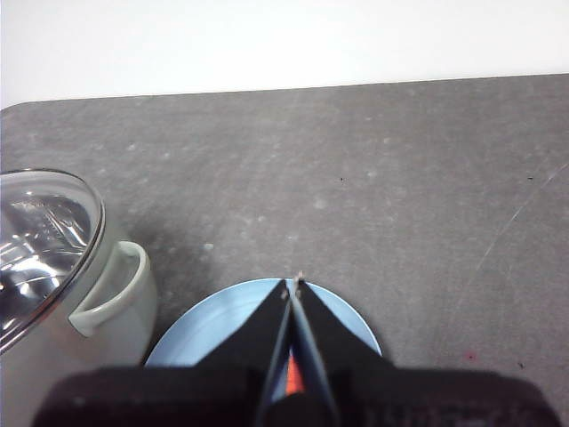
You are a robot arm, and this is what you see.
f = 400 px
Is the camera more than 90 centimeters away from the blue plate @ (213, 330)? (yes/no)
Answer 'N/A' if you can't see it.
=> no
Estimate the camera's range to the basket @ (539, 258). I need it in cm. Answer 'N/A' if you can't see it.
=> N/A
